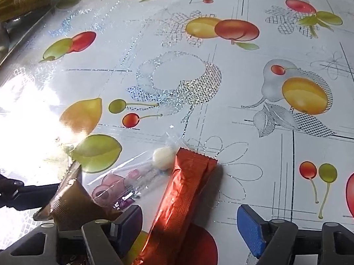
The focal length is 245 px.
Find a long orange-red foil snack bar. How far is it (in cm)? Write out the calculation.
Location: (182, 211)
Endpoints: (157, 211), (189, 225)
Apparent size = sqrt((189 - 157)**2 + (225 - 211)**2) = 35 px
Physical size ~ 2.6 cm
Distance = focal length * physical size / apparent size = 245 * 2.6 / 35 = 18.2 cm
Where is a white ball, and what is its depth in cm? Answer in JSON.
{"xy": [163, 158], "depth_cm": 20.5}
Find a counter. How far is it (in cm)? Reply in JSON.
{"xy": [251, 34], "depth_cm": 29.5}
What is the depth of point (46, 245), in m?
0.07
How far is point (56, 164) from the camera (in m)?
0.21
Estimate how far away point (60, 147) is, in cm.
22.5
